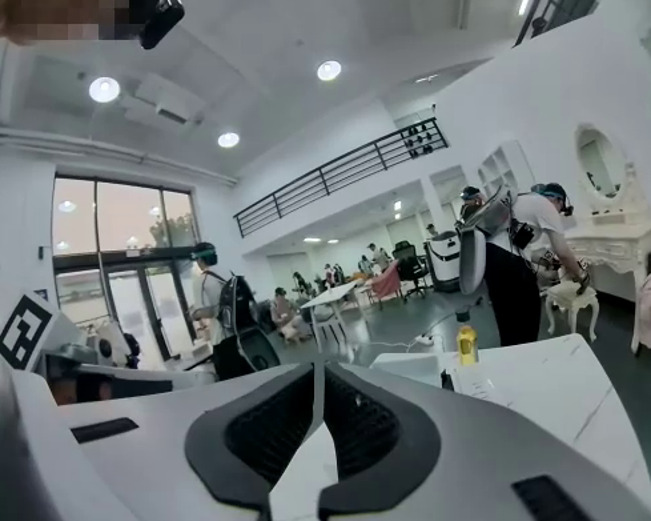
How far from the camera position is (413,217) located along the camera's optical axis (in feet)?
16.740

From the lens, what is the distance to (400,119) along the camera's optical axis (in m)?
4.087

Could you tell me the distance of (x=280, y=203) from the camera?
5.010m

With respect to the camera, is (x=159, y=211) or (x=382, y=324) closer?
(x=382, y=324)

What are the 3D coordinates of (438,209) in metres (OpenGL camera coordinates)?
(2.292, 1.031, -3.768)

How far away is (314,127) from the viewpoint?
4524mm

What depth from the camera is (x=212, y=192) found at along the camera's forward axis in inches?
197.48

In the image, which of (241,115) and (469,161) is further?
(241,115)

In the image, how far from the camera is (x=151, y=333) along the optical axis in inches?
116.56

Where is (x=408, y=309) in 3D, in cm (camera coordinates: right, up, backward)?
(137.5, -80.9, -317.7)

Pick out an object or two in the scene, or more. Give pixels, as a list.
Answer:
- table [545,381]

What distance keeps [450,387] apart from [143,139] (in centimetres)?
570.7

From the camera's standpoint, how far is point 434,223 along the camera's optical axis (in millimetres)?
3828

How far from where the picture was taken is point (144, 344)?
276.9 cm

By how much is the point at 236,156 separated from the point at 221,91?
1.915 metres

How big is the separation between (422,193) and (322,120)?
2.999 meters

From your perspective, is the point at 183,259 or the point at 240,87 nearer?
the point at 240,87

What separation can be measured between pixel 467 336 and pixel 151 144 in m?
5.781
